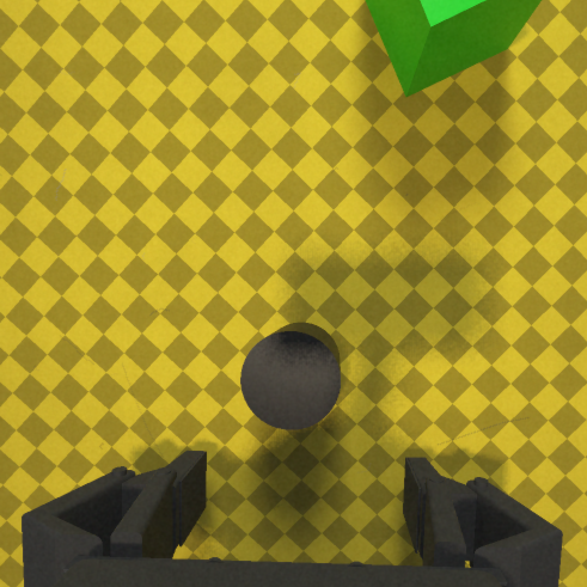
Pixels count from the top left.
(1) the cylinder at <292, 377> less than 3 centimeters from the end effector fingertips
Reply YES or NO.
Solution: NO
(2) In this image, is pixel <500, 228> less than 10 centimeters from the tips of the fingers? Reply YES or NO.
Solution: NO
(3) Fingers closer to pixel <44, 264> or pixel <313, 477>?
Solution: Pixel <313, 477>
